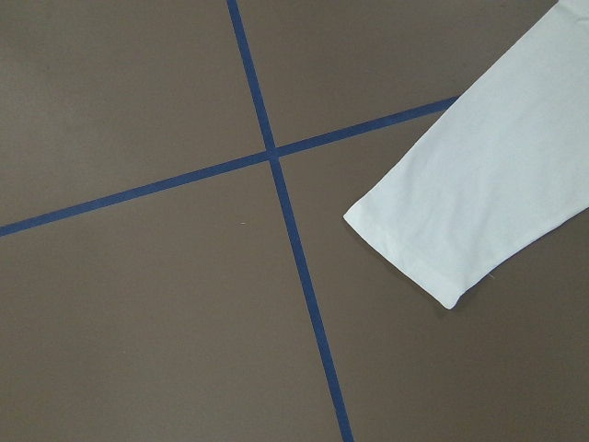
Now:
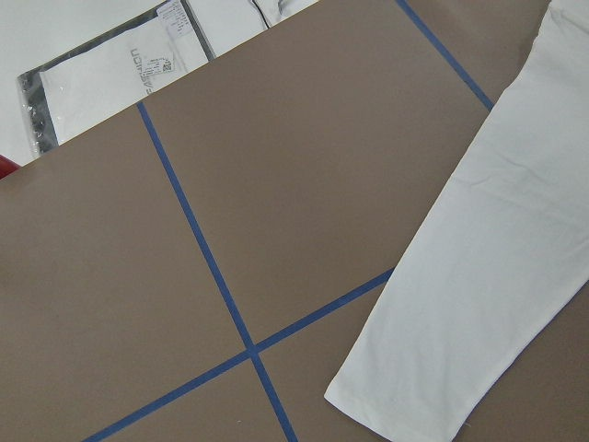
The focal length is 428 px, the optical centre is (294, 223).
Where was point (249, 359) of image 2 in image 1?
[268, 161]
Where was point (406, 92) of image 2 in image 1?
out of view
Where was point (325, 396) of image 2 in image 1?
[344, 216]
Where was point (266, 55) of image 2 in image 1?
out of view
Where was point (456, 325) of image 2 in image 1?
[510, 173]
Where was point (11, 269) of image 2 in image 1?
out of view
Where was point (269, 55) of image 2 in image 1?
out of view
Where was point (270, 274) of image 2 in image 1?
[310, 72]
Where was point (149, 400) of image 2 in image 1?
[146, 181]
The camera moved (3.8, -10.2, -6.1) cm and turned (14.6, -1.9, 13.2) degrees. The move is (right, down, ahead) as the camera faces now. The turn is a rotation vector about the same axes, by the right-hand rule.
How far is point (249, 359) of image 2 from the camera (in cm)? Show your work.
Match in image 1: (268, 161)
Lens distortion: small
Without the rotation = (268, 161) rotated by (-14.6, 1.9, -13.2) degrees = (281, 276)
Shift in y = 276 - 359 = -83 px
Pixels from centre = 276 - 223 = 53 px
Depth = (focal length · move down - pixels from centre · move ahead) / shift = (428 · (-10.2) - 53 · (-6.1)) / (-83) = (-4365.6 - (-323.3)) / (-83) = -4042.3 / (-83) = 48.7 cm
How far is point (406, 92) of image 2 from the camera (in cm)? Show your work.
Match in image 1: out of view, so can't triangulate
Estimated depth ≈ 56.3 cm
